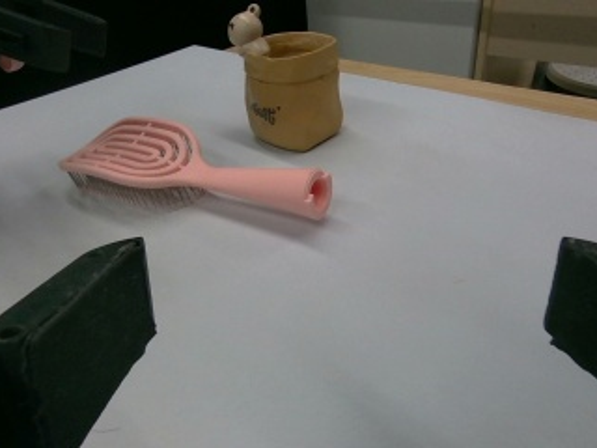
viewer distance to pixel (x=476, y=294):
7.8 inches
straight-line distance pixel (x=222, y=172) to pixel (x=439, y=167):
6.1 inches
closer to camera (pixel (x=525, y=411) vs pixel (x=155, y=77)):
pixel (x=525, y=411)
